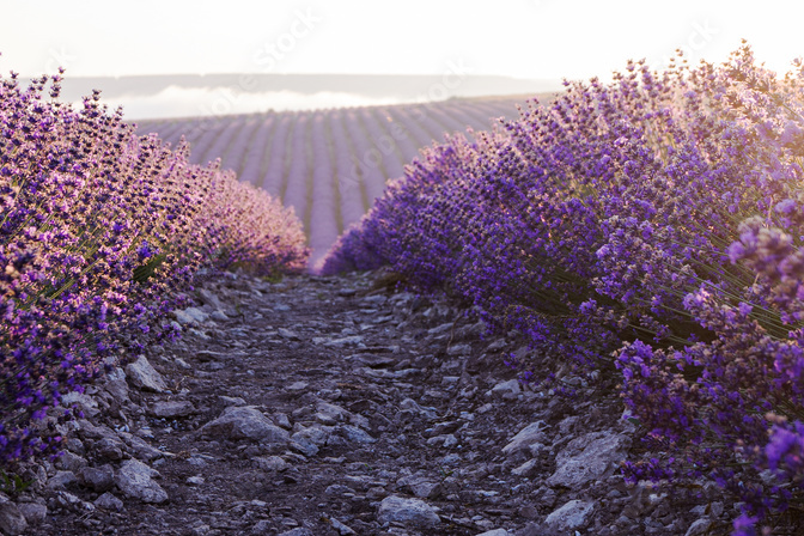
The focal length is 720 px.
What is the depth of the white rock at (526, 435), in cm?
369.5
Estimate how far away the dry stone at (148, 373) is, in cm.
457.0
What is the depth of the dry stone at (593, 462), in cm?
313.3
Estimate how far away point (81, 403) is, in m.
3.733
